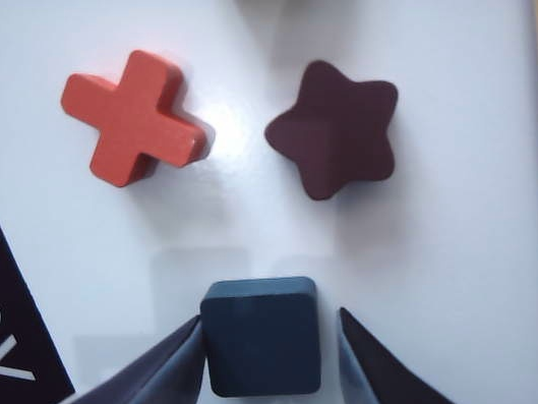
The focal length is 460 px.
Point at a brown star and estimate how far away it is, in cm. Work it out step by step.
Pixel: (335, 126)
Edge pixels: (313, 199), (352, 80)
Apparent size = sqrt((352 - 313)^2 + (199 - 80)^2) = 125 px
True size ≈ 3.1 cm
Depth = focal length * true size / apparent size = 460 * 3.1 / 125 = 11.4 cm
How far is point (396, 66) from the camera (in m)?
0.12
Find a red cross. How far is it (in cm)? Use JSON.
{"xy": [134, 114], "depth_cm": 12.0}
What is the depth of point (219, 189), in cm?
13.8
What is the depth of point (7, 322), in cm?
20.1
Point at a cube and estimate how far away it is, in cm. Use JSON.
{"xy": [262, 337], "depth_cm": 13.4}
